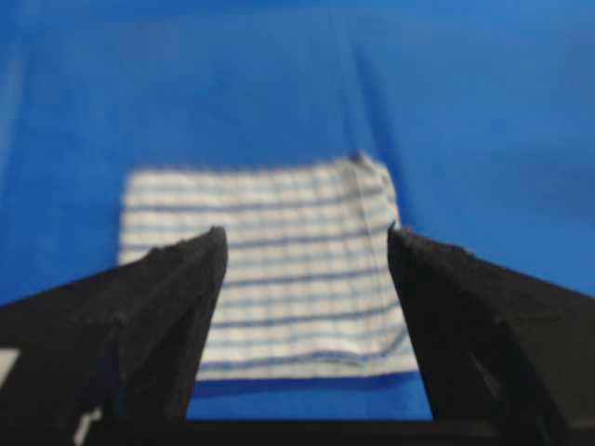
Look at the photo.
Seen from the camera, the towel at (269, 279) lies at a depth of 14 inches.
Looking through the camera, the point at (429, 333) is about 5 inches away.
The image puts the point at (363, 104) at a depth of 18 inches.
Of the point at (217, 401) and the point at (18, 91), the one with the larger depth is the point at (18, 91).
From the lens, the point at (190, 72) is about 19 inches away.
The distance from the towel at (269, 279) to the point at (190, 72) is 8 inches.
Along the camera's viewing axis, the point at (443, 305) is 4 inches out.
